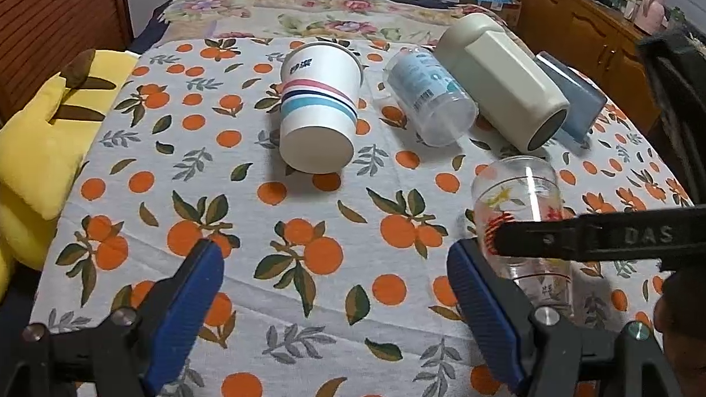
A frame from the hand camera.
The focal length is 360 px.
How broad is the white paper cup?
53 mm
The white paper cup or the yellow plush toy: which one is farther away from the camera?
the yellow plush toy
